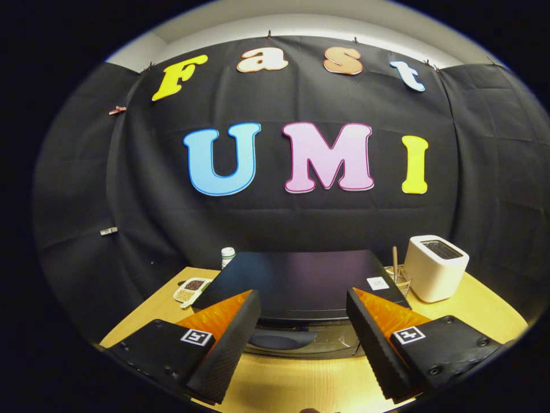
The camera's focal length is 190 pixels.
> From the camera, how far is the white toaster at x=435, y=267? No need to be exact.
About 31 centimetres
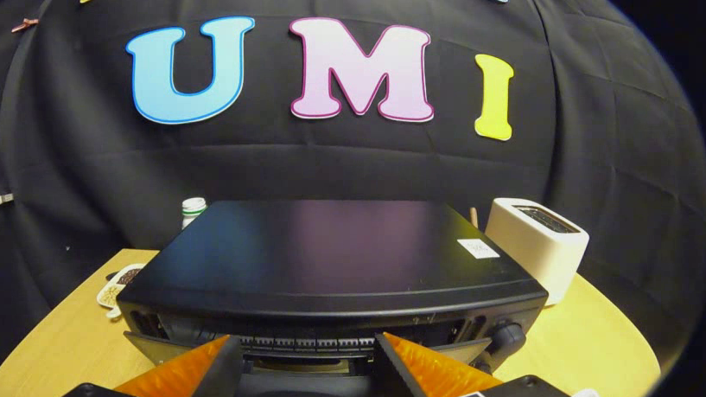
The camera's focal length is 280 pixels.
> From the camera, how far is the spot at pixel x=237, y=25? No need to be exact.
About 51 centimetres
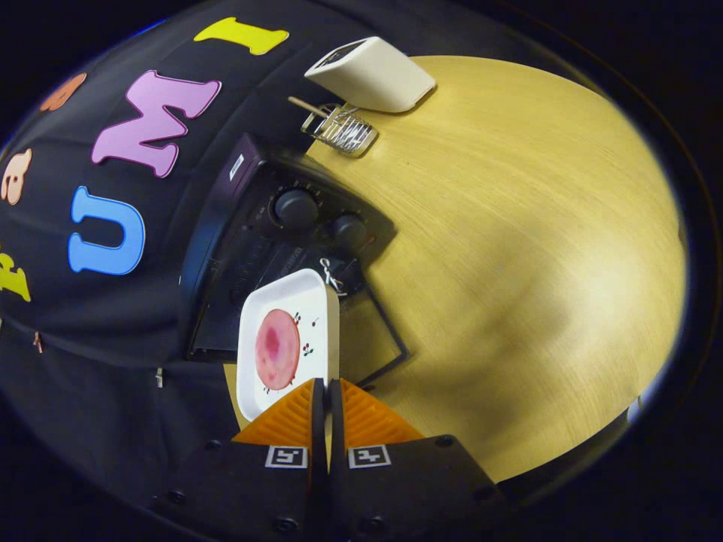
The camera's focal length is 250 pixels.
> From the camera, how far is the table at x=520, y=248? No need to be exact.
About 20 centimetres
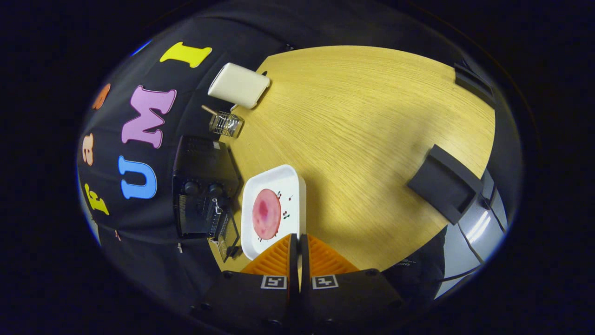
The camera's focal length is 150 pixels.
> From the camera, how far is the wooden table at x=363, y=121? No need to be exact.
About 19 centimetres
